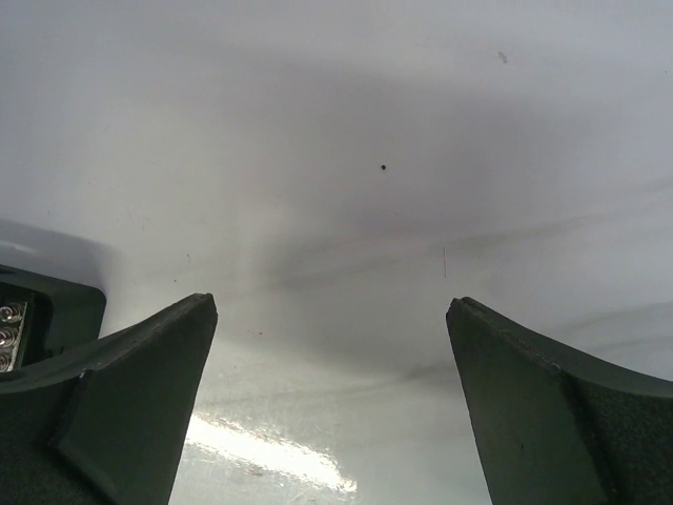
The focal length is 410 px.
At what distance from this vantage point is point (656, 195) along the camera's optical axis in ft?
0.574

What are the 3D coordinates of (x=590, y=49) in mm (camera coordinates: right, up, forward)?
(109, 90, 178)

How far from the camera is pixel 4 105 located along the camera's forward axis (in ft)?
0.631

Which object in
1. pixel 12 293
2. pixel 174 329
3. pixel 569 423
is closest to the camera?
pixel 569 423

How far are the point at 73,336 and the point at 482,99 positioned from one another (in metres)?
0.202

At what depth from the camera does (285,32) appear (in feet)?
0.609

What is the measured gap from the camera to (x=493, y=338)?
104mm

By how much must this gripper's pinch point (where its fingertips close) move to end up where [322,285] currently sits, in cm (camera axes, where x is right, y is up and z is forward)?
(-0.2, 0.5, 3.2)

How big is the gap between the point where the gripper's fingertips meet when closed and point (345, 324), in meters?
0.034

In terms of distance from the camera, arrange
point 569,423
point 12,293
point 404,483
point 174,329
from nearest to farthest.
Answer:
point 569,423
point 174,329
point 12,293
point 404,483

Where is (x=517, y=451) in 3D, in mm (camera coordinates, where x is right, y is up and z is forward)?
(40, -44, 91)

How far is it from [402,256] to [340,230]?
0.029m

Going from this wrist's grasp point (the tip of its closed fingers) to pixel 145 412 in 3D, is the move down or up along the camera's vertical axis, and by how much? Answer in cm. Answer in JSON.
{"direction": "down", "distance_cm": 2.1}

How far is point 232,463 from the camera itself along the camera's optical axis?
0.596 ft

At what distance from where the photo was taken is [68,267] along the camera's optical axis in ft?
0.618

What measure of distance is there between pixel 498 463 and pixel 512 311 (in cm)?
8.7

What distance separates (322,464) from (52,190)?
0.175 metres

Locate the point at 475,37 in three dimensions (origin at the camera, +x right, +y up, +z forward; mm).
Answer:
(60, 96, 181)

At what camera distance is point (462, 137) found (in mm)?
180

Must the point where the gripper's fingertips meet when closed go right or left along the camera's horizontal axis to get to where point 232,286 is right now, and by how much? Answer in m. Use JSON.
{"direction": "left", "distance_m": 0.042}

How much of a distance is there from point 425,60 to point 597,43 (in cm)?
7.5

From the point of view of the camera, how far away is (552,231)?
0.580ft

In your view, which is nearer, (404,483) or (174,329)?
(174,329)

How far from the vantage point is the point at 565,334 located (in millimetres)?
175

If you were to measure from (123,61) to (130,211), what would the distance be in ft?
0.231

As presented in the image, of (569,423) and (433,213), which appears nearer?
(569,423)

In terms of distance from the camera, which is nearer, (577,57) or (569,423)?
(569,423)
